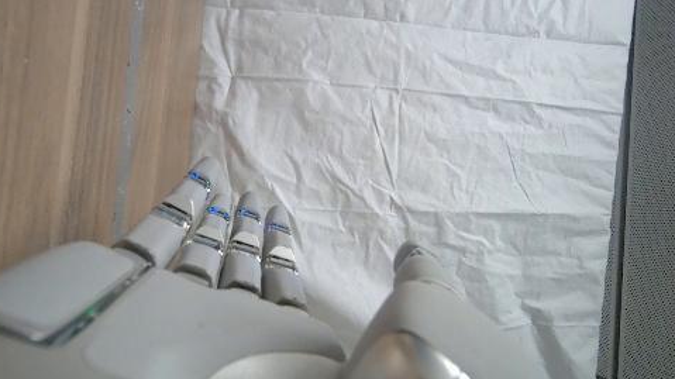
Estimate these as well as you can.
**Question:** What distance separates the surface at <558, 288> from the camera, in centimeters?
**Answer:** 67.9cm

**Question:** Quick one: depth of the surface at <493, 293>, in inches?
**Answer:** 24.9in

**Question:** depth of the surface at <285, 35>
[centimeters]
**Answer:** 54.5cm

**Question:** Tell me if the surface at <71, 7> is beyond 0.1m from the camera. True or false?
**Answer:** True

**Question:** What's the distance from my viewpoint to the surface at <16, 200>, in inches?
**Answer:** 4.9in

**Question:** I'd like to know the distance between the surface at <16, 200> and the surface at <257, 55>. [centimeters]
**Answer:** 45.7cm

